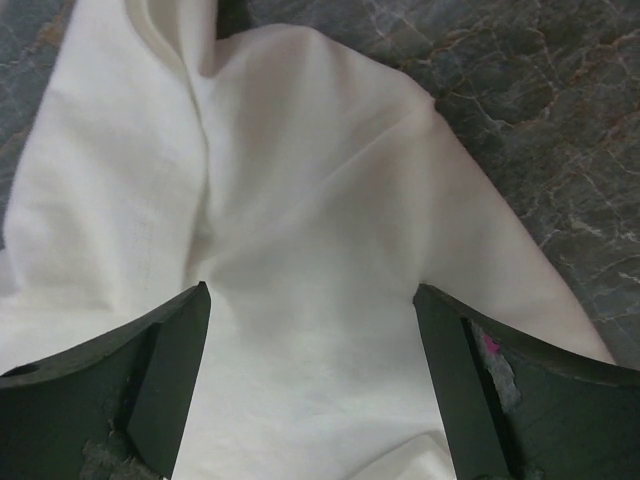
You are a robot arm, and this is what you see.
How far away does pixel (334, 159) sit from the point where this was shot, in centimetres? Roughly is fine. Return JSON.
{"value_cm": 14}

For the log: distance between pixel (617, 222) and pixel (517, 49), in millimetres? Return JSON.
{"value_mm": 70}

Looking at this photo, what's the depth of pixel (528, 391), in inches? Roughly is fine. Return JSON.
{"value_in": 3}

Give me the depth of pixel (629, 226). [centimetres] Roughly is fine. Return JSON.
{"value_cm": 14}

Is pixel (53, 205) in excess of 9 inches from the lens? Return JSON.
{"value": false}

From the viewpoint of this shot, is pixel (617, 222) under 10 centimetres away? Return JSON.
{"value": false}

